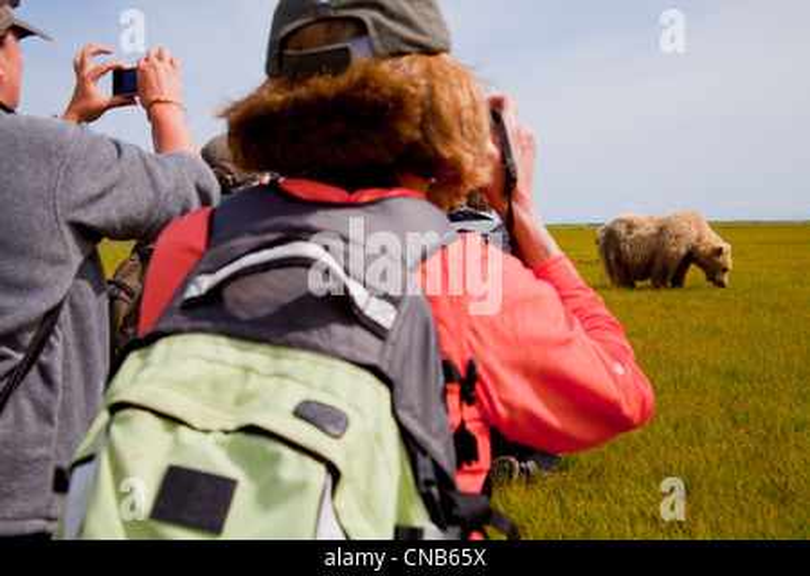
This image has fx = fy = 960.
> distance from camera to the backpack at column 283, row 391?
That's 90.6 cm.
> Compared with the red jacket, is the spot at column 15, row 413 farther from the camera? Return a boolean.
true
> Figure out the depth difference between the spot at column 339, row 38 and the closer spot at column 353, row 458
The spot at column 339, row 38 is 17.2 cm farther back.
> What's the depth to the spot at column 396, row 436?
Somewhere near 92.5 cm.
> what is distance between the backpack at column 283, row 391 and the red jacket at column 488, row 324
approx 22.7 cm
